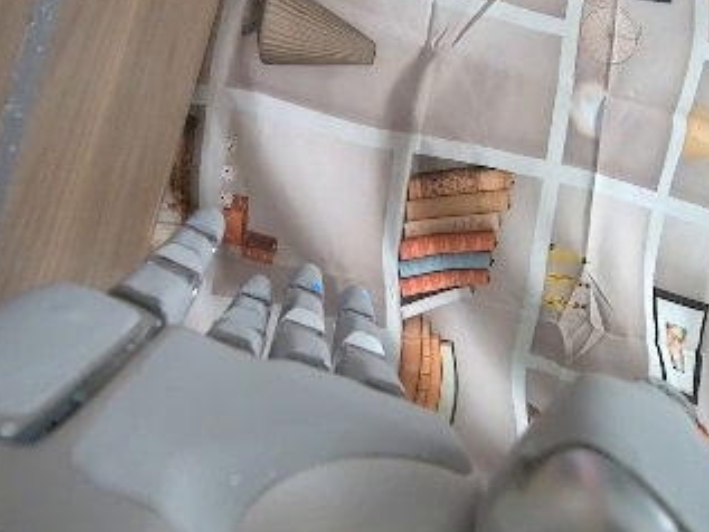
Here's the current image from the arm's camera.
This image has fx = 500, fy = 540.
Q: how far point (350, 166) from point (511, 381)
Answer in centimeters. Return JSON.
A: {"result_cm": 27.9}
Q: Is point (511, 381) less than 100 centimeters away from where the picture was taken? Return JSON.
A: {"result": true}
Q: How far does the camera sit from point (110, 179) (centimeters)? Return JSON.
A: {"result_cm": 33.8}
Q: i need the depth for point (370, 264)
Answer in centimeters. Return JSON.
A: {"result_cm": 51.5}
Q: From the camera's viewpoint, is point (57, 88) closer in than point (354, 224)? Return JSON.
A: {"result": true}
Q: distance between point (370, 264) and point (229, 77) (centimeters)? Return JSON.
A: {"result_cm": 22.1}
